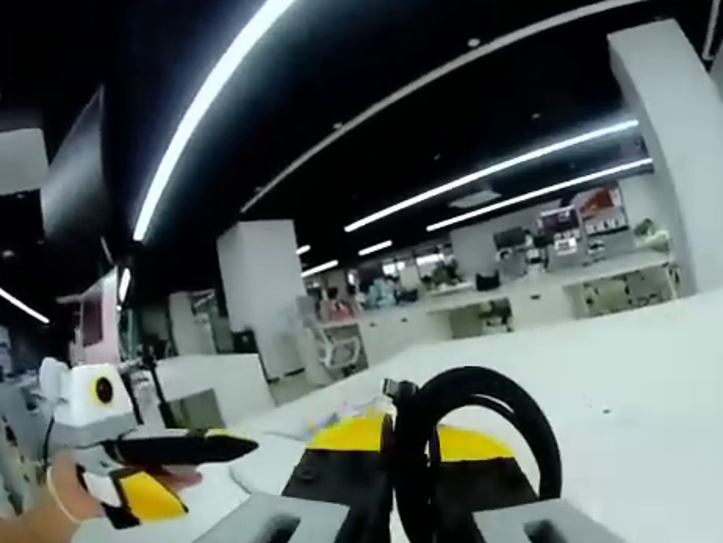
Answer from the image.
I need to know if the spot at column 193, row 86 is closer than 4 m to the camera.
yes
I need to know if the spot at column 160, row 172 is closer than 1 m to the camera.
no
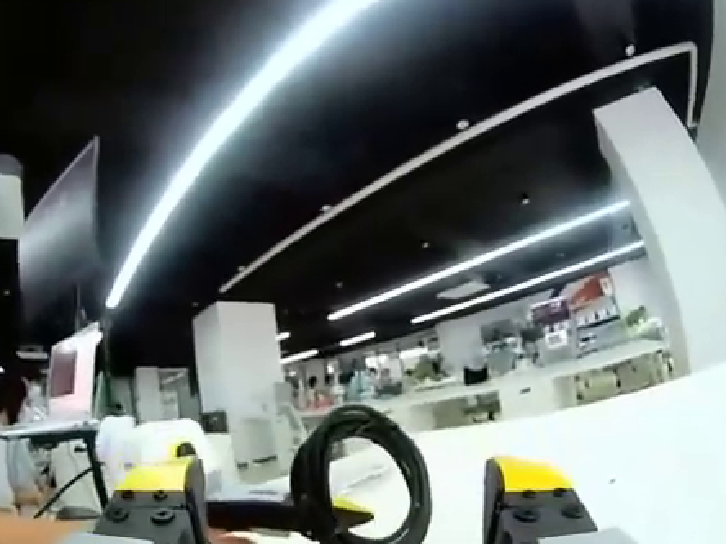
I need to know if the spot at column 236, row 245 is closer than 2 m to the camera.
no
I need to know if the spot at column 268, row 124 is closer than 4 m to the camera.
yes
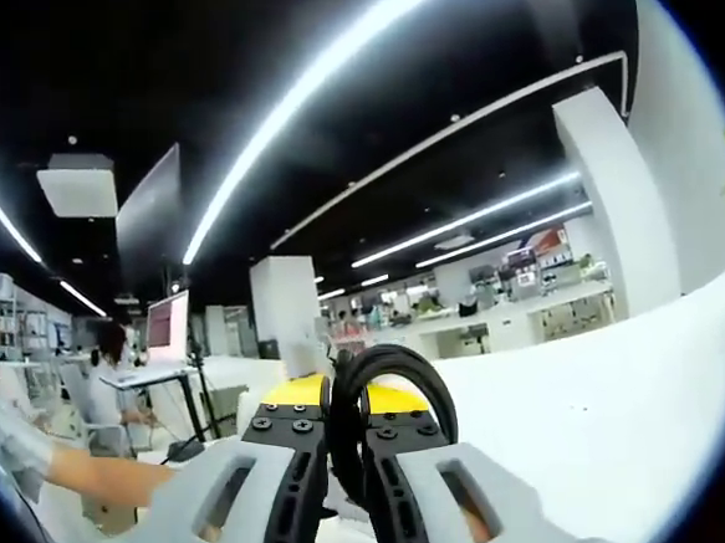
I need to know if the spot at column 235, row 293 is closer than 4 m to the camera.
no
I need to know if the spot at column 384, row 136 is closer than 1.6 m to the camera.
no
